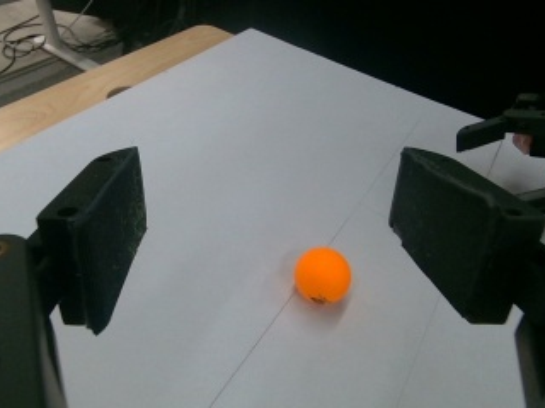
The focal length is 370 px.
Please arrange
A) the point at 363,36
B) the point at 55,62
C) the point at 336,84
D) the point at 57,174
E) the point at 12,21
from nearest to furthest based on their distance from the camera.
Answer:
1. the point at 57,174
2. the point at 336,84
3. the point at 363,36
4. the point at 55,62
5. the point at 12,21

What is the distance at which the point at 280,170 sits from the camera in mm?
369

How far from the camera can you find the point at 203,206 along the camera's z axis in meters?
0.322

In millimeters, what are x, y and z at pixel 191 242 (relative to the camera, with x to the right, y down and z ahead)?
(-65, 31, 294)

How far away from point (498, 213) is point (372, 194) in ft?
0.962

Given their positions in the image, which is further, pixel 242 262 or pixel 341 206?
pixel 341 206

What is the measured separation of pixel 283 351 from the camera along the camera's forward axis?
24.7cm

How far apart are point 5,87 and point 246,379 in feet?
6.089

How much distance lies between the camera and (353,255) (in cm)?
31.2

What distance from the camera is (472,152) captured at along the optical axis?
1.444 feet

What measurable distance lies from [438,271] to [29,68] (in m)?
2.072

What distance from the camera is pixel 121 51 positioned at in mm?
1840

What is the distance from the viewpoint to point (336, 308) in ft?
0.904

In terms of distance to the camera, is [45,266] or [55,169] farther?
[55,169]

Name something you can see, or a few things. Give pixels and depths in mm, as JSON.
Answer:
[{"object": "loose ball", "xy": [322, 274], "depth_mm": 252}]

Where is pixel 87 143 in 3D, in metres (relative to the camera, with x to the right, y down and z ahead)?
(-0.184, -0.060, 0.356)

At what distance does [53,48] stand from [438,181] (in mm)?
2119

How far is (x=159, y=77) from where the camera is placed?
457 millimetres
